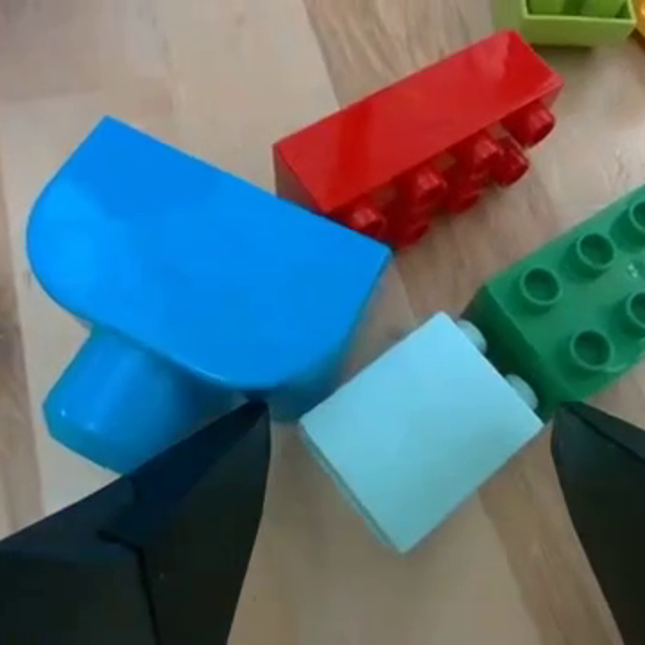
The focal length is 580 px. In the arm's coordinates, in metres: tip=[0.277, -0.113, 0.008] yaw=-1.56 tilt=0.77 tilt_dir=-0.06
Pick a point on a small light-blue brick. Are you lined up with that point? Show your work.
Small light-blue brick: pixel (418, 439)
Going straight down, the gripper lands at: (419, 431)
Error right in the picture ≈ 0.000 m
Error up in the picture ≈ -0.002 m
Picture right, in the arm's axes = (cos(yaw), sin(yaw)) = (cos(-1.56), sin(-1.56)) = (0.011, -1.000)
Picture up, in the arm's axes = (-sin(yaw), cos(yaw)) = (1.000, 0.011)
Move = error right × picture right + error up × picture up = 0.000 × (0.011, -1.000) + (-0.002) × (1.000, 0.011) = (-0.002, 0.000) m
Target = tip + move = (0.277, -0.113) + (-0.002, 0.000) = (0.275, -0.113) m
Length of the move = √((-0.002)² + 0.000²) = 0.002 m
Lined up (within 0.02 m)? 0.002 < 0.02, so yes
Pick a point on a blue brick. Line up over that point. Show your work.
Blue brick: pixel (194, 296)
Going straight down, the gripper lands at: (419, 431)
Error right in the picture ≈ -0.041 m
Error up in the picture ≈ 0.018 m
Picture right, in the arm's axes = (cos(yaw), sin(yaw)) = (cos(-1.56), sin(-1.56)) = (0.011, -1.000)
Picture up, in the arm's axes = (-sin(yaw), cos(yaw)) = (1.000, 0.011)
Move = error right × picture right + error up × picture up = -0.041 × (0.011, -1.000) + 0.018 × (1.000, 0.011) = (0.018, 0.041) m
Target = tip + move = (0.277, -0.113) + (0.018, 0.041) = (0.295, -0.072) m
Length of the move = √(0.018² + 0.041²) = 0.045 m
Already lined up (within 0.02 m)? 0.045 ≥ 0.02, so no
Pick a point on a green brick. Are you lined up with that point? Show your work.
Green brick: pixel (624, 276)
Going straight down, the gripper lands at: (419, 431)
Error right in the picture ≈ 0.045 m
Error up in the picture ≈ 0.034 m
Picture right, in the arm's axes = (cos(yaw), sin(yaw)) = (cos(-1.56), sin(-1.56)) = (0.011, -1.000)
Picture up, in the arm's axes = (-sin(yaw), cos(yaw)) = (1.000, 0.011)
Move = error right × picture right + error up × picture up = 0.045 × (0.011, -1.000) + 0.034 × (1.000, 0.011) = (0.034, -0.045) m
Target = tip + move = (0.277, -0.113) + (0.034, -0.045) = (0.311, -0.158) m
Length of the move = √(0.034² + (-0.045)²) = 0.056 m
Lined up (within 0.02 m)? 0.056 ≥ 0.02, so no
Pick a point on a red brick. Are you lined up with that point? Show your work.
Red brick: pixel (418, 133)
Going straight down, the gripper lands at: (419, 431)
Error right in the picture ≈ 0.000 m
Error up in the picture ≈ 0.057 m
Picture right, in the arm's axes = (cos(yaw), sin(yaw)) = (cos(-1.56), sin(-1.56)) = (0.011, -1.000)
Picture up, in the arm's axes = (-sin(yaw), cos(yaw)) = (1.000, 0.011)
Move = error right × picture right + error up × picture up = 0.000 × (0.011, -1.000) + 0.057 × (1.000, 0.011) = (0.057, 0.001) m
Target = tip + move = (0.277, -0.113) + (0.057, 0.001) = (0.334, -0.112) m
Length of the move = √(0.057² + 0.001²) = 0.057 m
Lined up (within 0.02 m)? 0.057 ≥ 0.02, so no
